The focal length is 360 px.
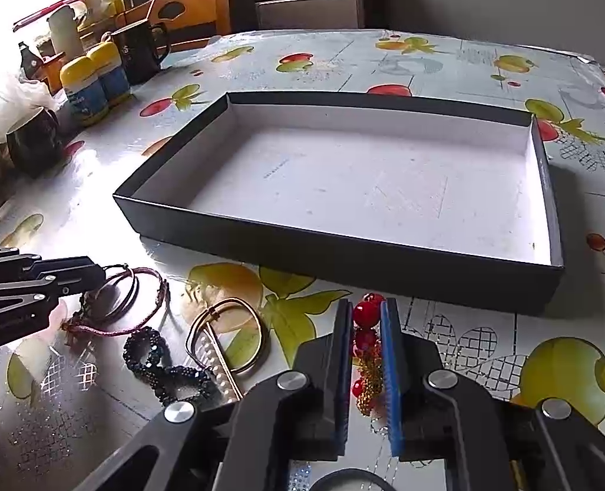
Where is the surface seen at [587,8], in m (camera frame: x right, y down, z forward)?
(1.006, -0.875, 0.797)

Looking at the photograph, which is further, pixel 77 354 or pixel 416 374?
pixel 77 354

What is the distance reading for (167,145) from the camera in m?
0.288

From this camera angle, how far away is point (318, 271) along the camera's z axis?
20.6cm

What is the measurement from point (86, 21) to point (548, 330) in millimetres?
1294

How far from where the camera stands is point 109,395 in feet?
0.585

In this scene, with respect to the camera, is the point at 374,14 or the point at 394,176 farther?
the point at 374,14

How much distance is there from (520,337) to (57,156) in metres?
0.576

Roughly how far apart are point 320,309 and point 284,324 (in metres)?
0.022

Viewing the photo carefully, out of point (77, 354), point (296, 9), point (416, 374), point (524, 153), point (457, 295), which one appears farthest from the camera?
point (296, 9)

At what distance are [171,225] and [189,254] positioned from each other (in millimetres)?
24

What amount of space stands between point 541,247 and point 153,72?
698mm

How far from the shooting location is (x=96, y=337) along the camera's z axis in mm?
210

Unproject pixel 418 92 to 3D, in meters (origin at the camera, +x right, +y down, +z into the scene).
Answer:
(0.127, -0.173, 0.369)

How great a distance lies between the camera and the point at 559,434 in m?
0.047

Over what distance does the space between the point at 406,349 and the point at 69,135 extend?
0.614 meters

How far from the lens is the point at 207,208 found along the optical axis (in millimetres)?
276

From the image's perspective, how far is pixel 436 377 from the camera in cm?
7.2

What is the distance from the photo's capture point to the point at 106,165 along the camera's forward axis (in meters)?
0.378

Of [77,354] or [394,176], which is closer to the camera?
[77,354]

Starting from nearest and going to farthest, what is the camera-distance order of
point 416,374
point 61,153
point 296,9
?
point 416,374
point 61,153
point 296,9

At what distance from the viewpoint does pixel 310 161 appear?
295mm

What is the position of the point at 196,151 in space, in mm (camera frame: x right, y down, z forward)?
(-101, -85, 320)
